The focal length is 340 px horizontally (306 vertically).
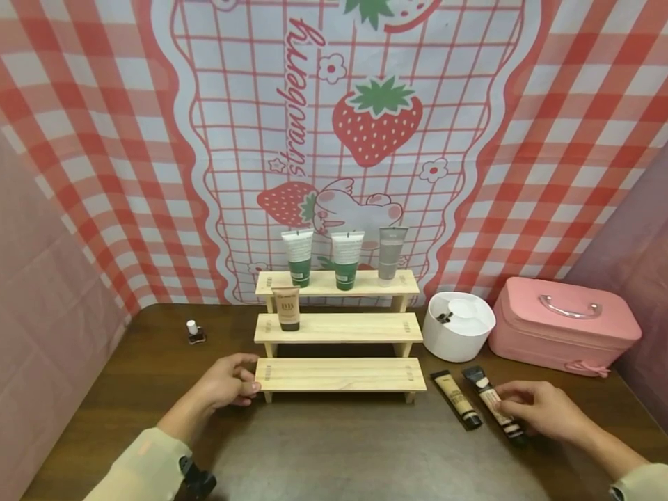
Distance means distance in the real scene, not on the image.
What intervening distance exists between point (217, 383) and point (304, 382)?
15.5 cm

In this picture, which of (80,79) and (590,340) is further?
(590,340)

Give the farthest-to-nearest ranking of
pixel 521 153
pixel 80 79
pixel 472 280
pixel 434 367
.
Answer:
pixel 472 280 > pixel 434 367 > pixel 521 153 > pixel 80 79

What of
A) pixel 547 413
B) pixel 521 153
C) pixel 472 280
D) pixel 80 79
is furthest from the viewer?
pixel 472 280

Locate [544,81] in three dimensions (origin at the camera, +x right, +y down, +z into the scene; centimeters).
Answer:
(28.5, -25.5, 48.1)

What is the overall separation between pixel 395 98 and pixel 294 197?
0.721ft

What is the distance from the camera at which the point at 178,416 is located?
435 millimetres

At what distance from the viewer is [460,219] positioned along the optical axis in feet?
2.090

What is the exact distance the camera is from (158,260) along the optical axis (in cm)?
66.8

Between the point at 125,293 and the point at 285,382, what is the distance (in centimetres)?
40.8

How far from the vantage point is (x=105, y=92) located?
1.388 ft

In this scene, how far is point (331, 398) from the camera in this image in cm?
60.5

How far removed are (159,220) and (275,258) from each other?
9.04 inches

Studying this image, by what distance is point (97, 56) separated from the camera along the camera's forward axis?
0.393m

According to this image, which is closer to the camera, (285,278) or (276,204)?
(276,204)

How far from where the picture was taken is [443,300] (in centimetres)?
67.5

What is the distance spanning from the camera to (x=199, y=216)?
1.925 ft

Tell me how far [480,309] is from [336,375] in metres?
0.304

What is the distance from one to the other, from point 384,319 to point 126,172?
527 mm

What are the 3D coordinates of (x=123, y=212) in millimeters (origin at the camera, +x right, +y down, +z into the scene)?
(-384, -77, 584)

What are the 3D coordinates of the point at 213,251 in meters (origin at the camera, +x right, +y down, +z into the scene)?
(-0.241, 0.002, 0.652)

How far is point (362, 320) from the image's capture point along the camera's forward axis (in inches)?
24.68

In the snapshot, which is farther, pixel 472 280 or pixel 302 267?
pixel 472 280
